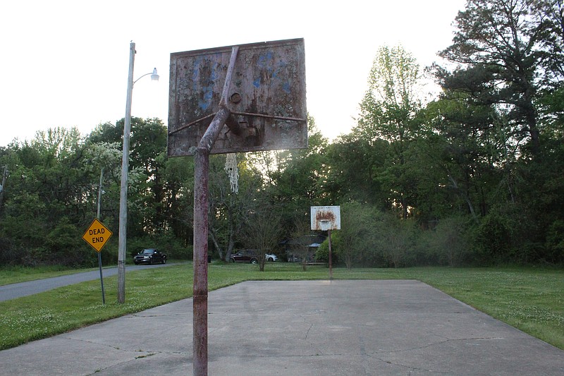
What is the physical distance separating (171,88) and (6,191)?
38.4 metres

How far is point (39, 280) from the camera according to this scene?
69.9 ft

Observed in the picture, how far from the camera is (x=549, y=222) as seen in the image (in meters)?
31.9

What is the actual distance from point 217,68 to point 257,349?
436 cm

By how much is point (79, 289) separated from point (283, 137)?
14805 mm

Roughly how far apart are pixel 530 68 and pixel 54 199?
3865 cm

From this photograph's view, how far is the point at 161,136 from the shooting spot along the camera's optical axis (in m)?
58.4

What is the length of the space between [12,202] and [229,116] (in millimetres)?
36487

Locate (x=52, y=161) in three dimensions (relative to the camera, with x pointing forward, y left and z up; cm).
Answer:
(4153, 2089, 238)

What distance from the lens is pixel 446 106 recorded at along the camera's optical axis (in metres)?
43.2

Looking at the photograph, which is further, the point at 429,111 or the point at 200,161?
the point at 429,111

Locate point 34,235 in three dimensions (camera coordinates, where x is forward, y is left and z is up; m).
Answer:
(32.44, 17.57, -3.41)

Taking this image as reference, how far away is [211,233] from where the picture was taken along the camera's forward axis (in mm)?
44938

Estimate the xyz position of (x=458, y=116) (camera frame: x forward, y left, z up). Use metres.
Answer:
(35.97, -13.93, 5.67)

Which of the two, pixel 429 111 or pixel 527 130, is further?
pixel 429 111

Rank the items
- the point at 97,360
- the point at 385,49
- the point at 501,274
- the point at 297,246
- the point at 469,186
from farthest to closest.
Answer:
1. the point at 385,49
2. the point at 469,186
3. the point at 297,246
4. the point at 501,274
5. the point at 97,360

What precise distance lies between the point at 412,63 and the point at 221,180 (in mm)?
23196

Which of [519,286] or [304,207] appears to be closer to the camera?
[519,286]

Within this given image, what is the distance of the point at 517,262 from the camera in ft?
106

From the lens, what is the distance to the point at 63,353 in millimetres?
6855

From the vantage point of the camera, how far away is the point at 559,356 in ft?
20.4

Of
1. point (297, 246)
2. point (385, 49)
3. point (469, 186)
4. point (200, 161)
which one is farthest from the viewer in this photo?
point (385, 49)

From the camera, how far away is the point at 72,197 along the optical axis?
1580 inches
